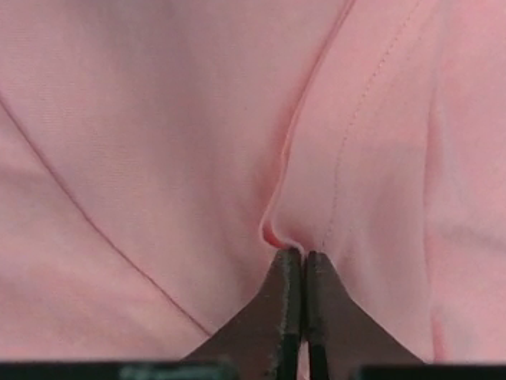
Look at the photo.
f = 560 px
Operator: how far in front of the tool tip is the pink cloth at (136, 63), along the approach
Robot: around 4 centimetres
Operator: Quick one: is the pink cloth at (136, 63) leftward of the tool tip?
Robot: yes
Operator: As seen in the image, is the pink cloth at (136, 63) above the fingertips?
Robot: yes
